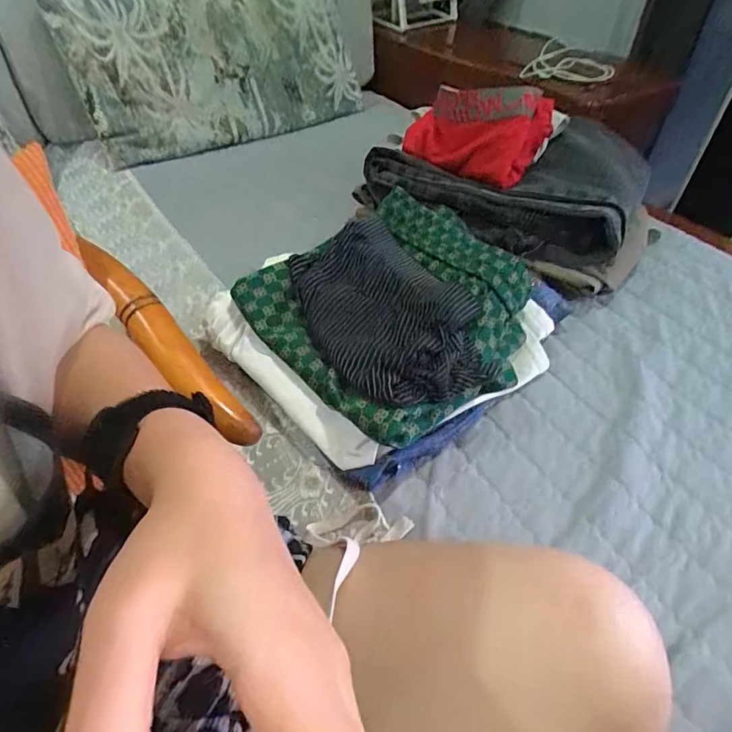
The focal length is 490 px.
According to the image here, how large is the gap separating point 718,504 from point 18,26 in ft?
3.950

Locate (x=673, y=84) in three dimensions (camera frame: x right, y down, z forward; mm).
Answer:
(518, -475, 828)

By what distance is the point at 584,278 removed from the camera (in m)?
0.598

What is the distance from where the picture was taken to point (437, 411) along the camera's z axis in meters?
0.439

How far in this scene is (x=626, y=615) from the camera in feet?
0.837

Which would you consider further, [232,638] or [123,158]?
[123,158]

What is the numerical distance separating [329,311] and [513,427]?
0.222 meters

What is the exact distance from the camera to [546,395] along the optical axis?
51.8 cm

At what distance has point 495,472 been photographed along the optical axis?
0.459 metres

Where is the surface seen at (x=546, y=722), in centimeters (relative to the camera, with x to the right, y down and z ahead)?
(8.7, 17.1, 23.6)

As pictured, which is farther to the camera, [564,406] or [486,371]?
[564,406]

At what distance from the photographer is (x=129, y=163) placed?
91.7cm

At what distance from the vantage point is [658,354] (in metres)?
0.560

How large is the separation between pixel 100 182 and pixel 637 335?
3.010 ft

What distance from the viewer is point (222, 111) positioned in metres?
0.967

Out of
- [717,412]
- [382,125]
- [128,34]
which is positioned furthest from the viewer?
[382,125]

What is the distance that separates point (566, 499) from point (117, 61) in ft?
3.270

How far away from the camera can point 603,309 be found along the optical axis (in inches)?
24.29

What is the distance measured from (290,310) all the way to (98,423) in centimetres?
30.4

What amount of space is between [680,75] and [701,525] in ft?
2.564

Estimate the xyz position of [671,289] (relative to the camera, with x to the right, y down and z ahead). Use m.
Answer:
(0.399, -0.100, 0.641)

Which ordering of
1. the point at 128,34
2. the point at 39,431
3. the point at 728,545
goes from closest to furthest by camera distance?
the point at 39,431 < the point at 728,545 < the point at 128,34
